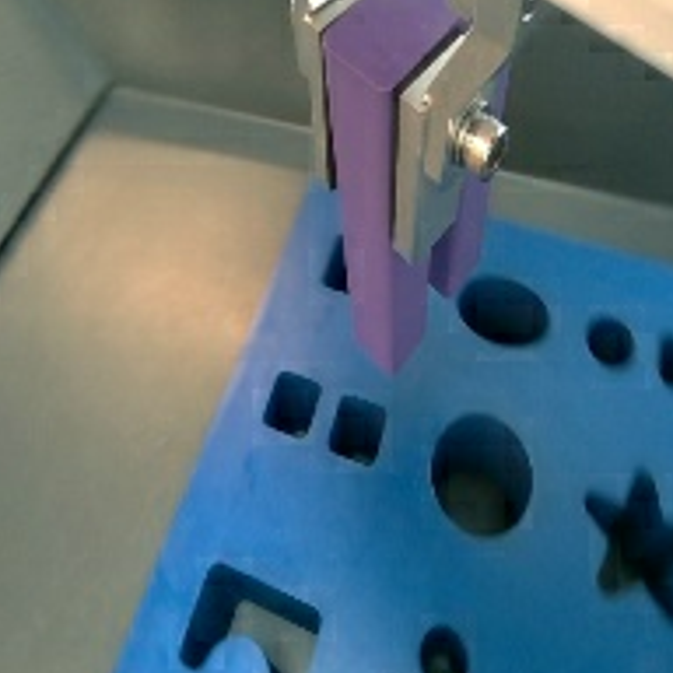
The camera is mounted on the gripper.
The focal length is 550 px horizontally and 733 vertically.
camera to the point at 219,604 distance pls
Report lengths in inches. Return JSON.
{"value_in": 9.8}
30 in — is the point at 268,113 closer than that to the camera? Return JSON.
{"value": true}
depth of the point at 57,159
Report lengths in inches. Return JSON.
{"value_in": 16.5}
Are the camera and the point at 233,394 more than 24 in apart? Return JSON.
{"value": false}
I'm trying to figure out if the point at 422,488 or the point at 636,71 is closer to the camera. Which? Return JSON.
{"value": "point at 422,488"}
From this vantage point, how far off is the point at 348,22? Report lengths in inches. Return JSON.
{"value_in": 4.7}
